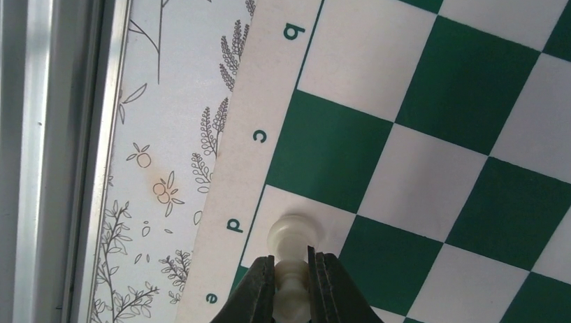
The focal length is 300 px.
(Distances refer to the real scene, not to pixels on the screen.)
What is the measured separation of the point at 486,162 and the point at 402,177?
31mm

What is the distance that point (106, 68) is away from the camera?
4.39 inches

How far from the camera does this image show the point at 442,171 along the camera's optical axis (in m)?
0.11

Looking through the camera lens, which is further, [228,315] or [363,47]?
[363,47]

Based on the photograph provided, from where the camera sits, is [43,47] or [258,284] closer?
[258,284]

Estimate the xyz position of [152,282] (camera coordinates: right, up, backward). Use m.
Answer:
(-0.059, -0.053, -0.131)

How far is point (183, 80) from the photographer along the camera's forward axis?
0.11m

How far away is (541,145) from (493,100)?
0.03m

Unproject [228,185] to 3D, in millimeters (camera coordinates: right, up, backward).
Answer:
(-22, -9, -116)

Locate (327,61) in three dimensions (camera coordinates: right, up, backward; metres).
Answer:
(0.014, 0.034, -0.103)

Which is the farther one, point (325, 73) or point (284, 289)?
point (325, 73)

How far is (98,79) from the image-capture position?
4.45 inches

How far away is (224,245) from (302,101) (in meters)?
0.07

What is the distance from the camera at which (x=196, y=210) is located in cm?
12.1

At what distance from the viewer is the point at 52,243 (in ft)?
0.43

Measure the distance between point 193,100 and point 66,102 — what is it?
49 mm

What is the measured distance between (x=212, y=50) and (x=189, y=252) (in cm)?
8.1

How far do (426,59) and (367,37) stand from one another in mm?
22

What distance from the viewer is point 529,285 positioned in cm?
11.8

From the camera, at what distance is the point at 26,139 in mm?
115

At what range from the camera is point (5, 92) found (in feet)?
0.37
